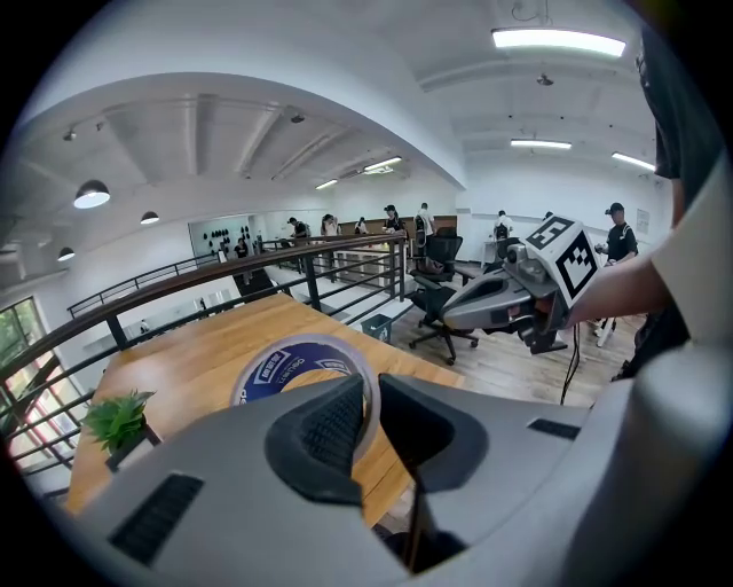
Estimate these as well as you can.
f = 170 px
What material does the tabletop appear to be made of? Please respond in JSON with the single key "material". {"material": "wood"}
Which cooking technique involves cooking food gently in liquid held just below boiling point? Simmering
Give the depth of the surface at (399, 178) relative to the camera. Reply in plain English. Looking through the camera, the surface at (399, 178) is about 4.78 meters away.
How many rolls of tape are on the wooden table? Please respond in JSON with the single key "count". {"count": 1}
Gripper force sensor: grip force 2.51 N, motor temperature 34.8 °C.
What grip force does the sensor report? 2.51 N
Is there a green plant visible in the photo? Yes, there is.
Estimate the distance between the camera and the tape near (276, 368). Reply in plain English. The tape near (276, 368) appears at a camera distance of 0.12 meters.
